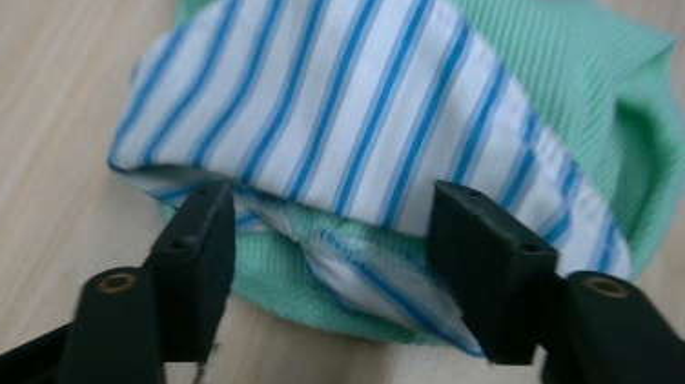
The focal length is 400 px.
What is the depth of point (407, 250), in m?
0.10
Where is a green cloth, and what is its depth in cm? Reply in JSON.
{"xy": [587, 59], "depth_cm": 12.0}
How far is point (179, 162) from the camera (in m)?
0.11
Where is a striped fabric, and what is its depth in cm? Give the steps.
Location: (327, 93)
Endpoints: (180, 26), (623, 276)
Size in the image = √((623 − 180)² + (276 − 26)²) = 509 px
Actual size ≈ 12.9 cm
Depth = focal length × actual size / size in the image = 400 × 12.9 / 509 = 10.1 cm
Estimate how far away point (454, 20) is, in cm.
9.2
